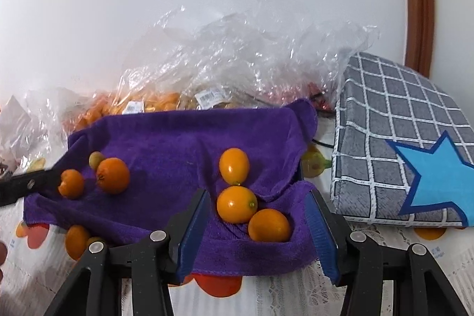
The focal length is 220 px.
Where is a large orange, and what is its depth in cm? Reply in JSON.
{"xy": [238, 204], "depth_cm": 17.1}
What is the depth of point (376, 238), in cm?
15.5
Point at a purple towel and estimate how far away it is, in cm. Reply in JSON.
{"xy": [171, 152], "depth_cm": 27.9}
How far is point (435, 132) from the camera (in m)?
0.229
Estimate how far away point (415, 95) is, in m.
0.276
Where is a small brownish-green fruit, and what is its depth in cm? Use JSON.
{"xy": [96, 157], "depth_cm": 24.2}
